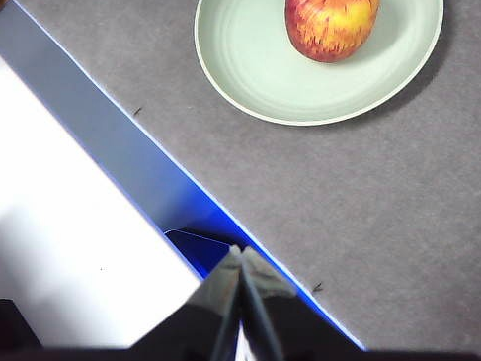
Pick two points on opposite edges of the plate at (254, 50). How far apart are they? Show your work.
Real size ≈ 19.7 cm
Edge pixels: (194, 33), (439, 33)
Apparent size = 439 − 194 = 245 px
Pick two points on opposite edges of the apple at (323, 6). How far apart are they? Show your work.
Real size ≈ 6.6 cm
Edge pixels: (285, 6), (378, 6)
Apparent size = 378 − 285 = 93 px
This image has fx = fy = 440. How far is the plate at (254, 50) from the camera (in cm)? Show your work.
Distance from the camera = focal length × real size / apparent size = 440 × 19.7 / 245 = 35.4 cm
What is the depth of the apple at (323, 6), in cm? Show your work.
Distance from the camera = focal length × real size / apparent size = 440 × 6.6 / 93 = 31.2 cm
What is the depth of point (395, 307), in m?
0.311
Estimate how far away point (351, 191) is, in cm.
34.1
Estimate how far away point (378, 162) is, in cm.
34.3
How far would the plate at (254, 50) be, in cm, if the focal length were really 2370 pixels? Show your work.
Distance from the camera = focal length × real size / apparent size = 2370 × 19.7 / 245 = 190.6 cm
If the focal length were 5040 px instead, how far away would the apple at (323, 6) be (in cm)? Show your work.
Distance from the camera = focal length × real size / apparent size = 5040 × 6.6 / 93 = 357.7 cm
